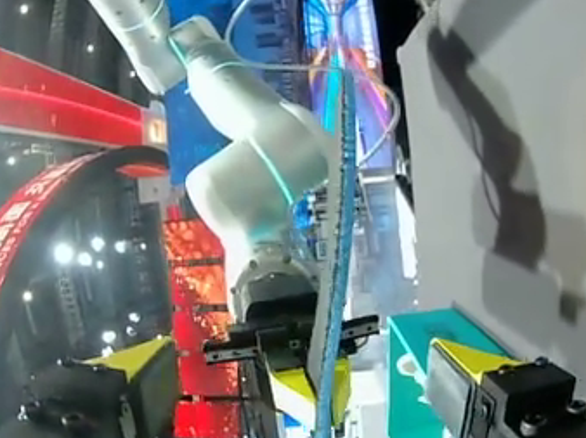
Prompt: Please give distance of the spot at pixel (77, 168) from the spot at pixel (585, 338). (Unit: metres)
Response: 5.67 meters.

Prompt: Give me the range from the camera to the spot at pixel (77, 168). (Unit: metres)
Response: 4.67 meters.

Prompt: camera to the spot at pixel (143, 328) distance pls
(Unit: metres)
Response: 6.23 meters.

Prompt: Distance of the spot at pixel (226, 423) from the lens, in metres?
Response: 6.12 meters.

